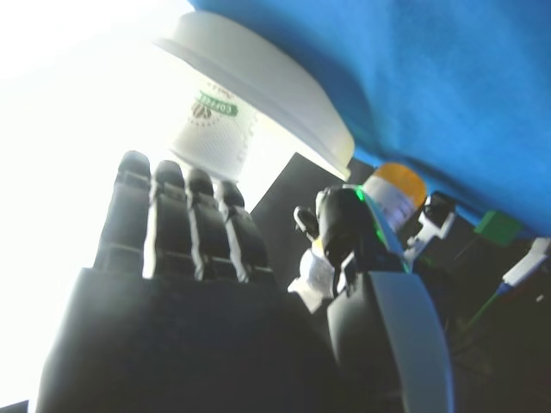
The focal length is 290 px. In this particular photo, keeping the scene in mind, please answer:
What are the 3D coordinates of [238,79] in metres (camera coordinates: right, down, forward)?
(-0.031, -0.100, 0.192)

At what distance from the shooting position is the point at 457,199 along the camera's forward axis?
0.30m

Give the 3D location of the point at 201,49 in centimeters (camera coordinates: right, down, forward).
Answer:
(-5.7, -12.1, 19.3)

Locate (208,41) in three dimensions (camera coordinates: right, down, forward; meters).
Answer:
(-0.052, -0.129, 0.196)

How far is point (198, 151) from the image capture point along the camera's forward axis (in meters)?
0.23

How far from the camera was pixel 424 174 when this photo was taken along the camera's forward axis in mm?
292

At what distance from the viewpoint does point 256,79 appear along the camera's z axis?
19.7 cm

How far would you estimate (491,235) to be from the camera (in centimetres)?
26.2

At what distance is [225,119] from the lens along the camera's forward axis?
0.24 meters

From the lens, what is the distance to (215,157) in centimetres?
23.7

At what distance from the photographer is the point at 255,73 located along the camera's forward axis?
198 millimetres

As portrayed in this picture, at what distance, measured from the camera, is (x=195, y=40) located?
0.20 meters
